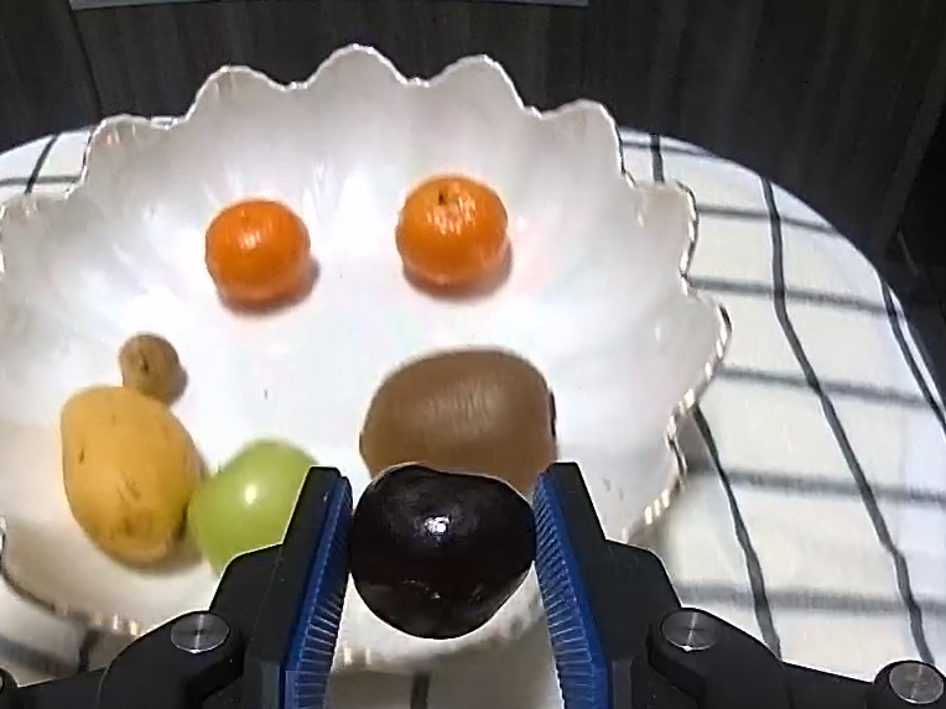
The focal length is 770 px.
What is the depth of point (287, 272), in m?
0.317
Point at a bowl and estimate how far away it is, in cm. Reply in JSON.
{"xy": [94, 265], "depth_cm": 31.7}
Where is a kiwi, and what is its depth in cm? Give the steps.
Location: (473, 410)
Edge pixels: (372, 402), (553, 428)
Apparent span = sqrt((553 - 372)^2 + (428 - 402)^2) = 183 px
True span: about 5.8 cm
Depth = focal length * true span / apparent span = 770 * 5.8 / 183 = 24.4 cm
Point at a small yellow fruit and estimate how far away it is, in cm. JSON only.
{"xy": [129, 454], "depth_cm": 22.9}
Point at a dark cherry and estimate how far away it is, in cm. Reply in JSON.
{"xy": [438, 545], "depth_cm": 10.7}
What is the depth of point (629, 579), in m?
0.086
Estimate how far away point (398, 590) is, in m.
0.109
